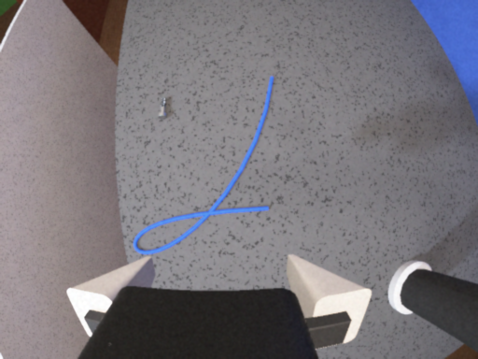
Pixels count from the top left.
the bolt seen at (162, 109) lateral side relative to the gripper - left
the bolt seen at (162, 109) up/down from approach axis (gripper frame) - up 0.101 m
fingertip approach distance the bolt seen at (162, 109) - 0.252 m
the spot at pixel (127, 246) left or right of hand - left
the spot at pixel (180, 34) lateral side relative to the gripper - left
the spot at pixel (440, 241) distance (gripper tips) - 0.414 m
